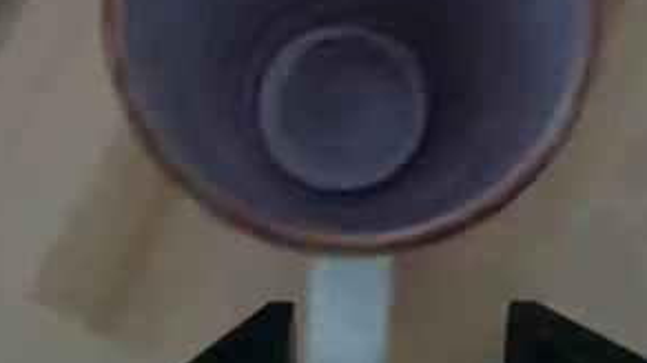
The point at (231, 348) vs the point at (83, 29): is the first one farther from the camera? No
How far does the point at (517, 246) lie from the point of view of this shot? Around 0.223 metres
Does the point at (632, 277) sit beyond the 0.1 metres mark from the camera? Yes
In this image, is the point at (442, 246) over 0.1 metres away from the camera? Yes
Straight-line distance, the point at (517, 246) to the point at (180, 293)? Around 0.106 metres
